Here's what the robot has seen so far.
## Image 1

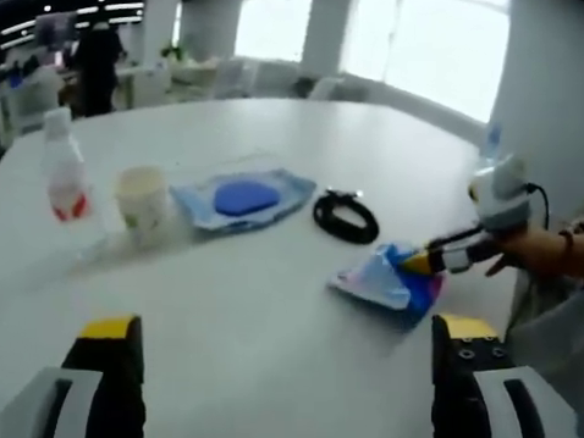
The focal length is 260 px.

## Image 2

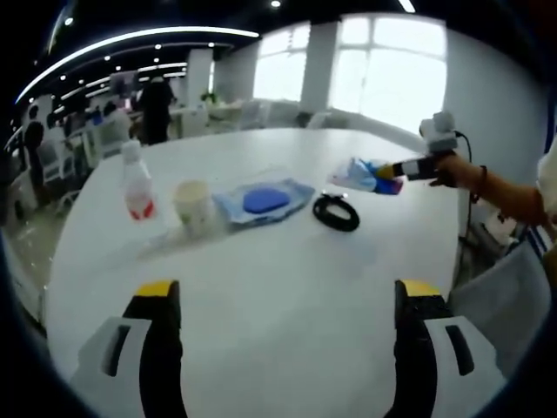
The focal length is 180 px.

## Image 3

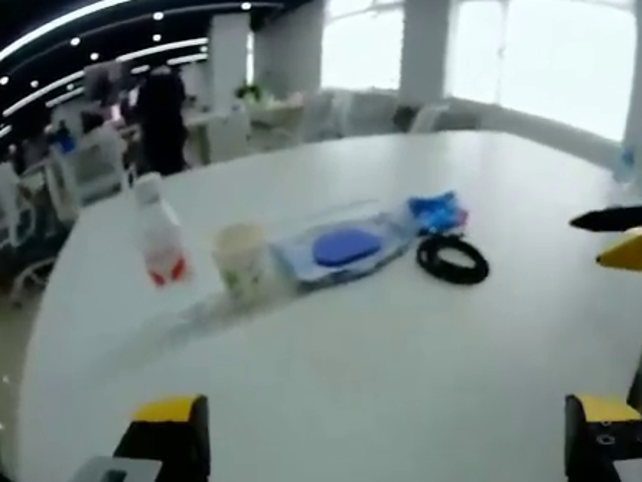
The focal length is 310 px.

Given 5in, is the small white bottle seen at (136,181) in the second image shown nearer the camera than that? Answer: No.
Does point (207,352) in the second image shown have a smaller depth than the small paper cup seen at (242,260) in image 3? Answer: Yes.
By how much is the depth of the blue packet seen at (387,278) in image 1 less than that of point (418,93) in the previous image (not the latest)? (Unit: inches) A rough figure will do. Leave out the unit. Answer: 49
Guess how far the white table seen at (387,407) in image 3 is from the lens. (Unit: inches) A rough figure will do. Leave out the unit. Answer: 9
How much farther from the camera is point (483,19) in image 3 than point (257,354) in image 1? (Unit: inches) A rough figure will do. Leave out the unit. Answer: 67
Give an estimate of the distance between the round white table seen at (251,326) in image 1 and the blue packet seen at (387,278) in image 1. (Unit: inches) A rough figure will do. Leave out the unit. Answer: 6
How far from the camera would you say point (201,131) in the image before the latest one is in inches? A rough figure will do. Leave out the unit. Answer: 106
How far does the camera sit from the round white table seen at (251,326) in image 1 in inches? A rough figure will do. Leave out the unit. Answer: 9
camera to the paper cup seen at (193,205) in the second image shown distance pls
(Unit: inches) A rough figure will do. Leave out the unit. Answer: 10
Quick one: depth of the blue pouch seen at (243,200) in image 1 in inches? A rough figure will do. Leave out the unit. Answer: 15
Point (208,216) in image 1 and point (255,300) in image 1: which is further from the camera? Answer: point (208,216) in image 1
